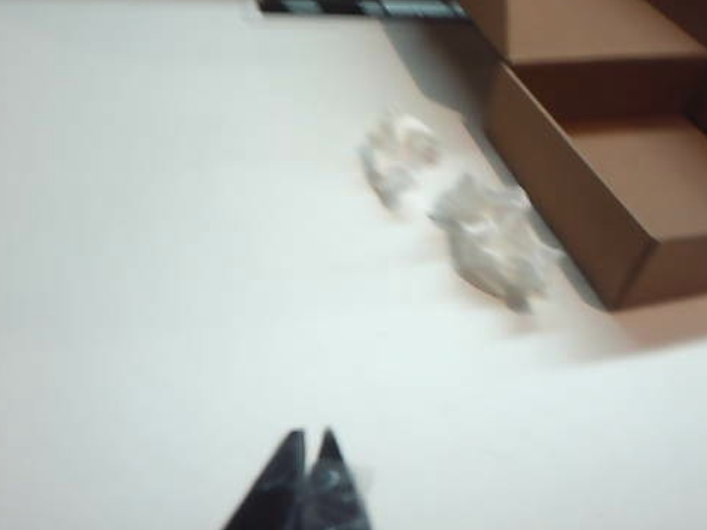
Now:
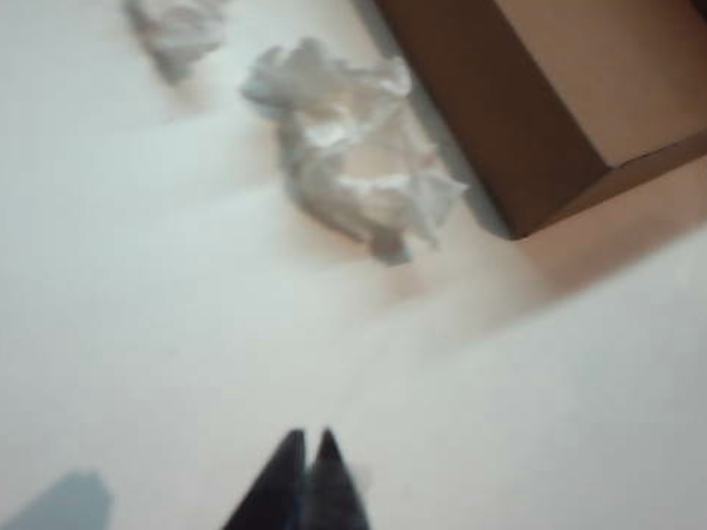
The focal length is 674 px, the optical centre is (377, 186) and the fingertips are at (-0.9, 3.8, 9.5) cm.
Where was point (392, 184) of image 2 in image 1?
[518, 255]
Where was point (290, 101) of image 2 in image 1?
[457, 217]
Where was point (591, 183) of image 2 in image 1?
[647, 255]
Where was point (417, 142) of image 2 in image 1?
[536, 241]
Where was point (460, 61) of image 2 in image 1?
[565, 198]
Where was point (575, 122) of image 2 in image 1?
[630, 215]
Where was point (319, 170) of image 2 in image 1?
[470, 244]
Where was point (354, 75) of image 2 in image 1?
[494, 196]
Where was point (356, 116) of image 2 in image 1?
[495, 221]
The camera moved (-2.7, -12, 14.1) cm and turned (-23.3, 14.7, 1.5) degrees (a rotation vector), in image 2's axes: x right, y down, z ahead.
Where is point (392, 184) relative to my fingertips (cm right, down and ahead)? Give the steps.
Match in image 1: (518, 255)
Lens distortion: small
With the camera's turn undone = (518, 255) rotated by (23.3, -14.7, -1.5) degrees = (341, -28)
Parallax in y = -28 - 184 = -212 px
Pixels from centre = -28 - 186 = -214 px
Depth = (focal length * move down - pixels from centre * move ahead) / parallax = (674 * (-12) - (-214) * 14.1) / (-212) = (-8088 - (-3017.4)) / (-212) = -5070.6 / (-212) = 23.9 cm
Right of the camera = (x - centre x) * depth / focal length = (392 - 377) * 23.9 / 674 = 0.5 cm
Down from the camera = (y - centre y) * depth / focal length = (184 - 186) * 23.9 / 674 = -0.1 cm
From the fingertips = (right, down, depth) - fingertips = (0.5, -0.1, 23.9) - (-0.9, 3.8, 9.5) = (1.4, -3.9, 14.4) cm
Is that point where the fingertips would close? no
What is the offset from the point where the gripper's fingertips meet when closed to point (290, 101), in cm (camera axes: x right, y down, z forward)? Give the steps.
Match in image 1: (457, 217)
Lens distortion: small
With the camera's turn undone = (457, 217) rotated by (23.3, -14.7, -1.5) degrees = (277, -70)
Parallax in y = -70 - 101 = -171 px
Pixels from centre = -70 - 186 = -256 px
Depth = (focal length * move down - pixels from centre * move ahead) / parallax = (674 * (-12) - (-256) * 14.1) / (-171) = (-8088 - (-3609.6)) / (-171) = -4478.4 / (-171) = 26.2 cm
Right of the camera = (x - centre x) * depth / focal length = (290 - 377) * 26.2 / 674 = -3.4 cm
Down from the camera = (y - centre y) * depth / focal length = (101 - 186) * 26.2 / 674 = -3.3 cm
From the fingertips = (right, down, depth) - fingertips = (-3.4, -3.3, 26.2) - (-0.9, 3.8, 9.5) = (-2.5, -7.1, 16.7) cm
Is that point where the fingertips would close? no
